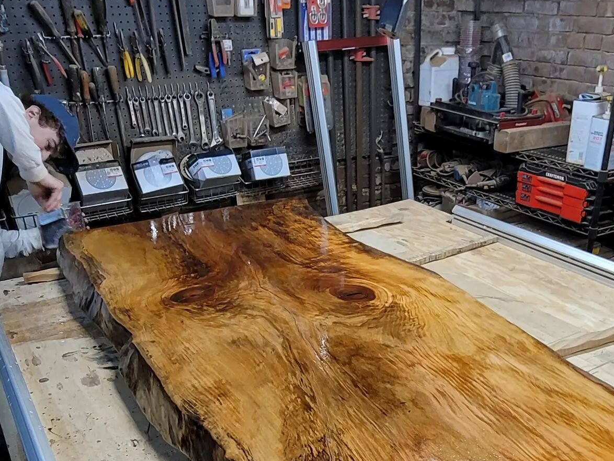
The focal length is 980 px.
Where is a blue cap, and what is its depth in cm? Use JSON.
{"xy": [69, 132], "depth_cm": 319.2}
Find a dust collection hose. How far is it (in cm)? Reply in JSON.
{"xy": [507, 65], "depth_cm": 376.1}
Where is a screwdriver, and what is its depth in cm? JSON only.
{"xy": [116, 101], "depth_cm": 329.8}
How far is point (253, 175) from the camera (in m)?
3.609
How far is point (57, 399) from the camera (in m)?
2.091
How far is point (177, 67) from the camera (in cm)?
338.6
